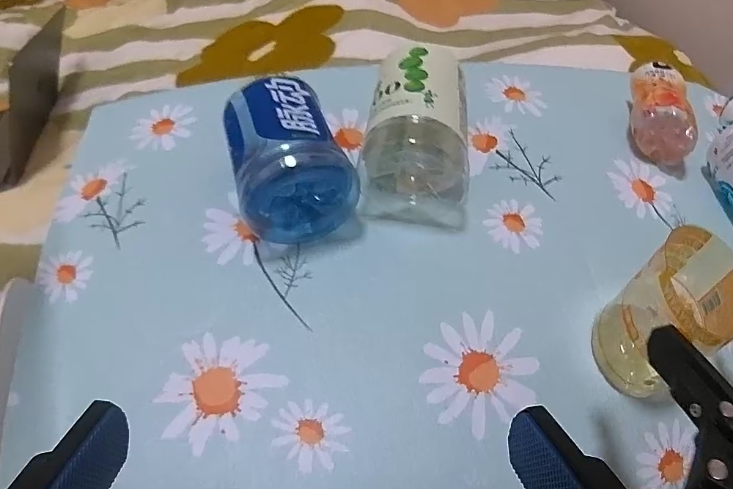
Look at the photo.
- further back: the blue plastic bottle at pixel (x=297, y=180) or the cup at pixel (x=692, y=287): The blue plastic bottle
- width of the blue plastic bottle at pixel (x=297, y=180): 6 cm
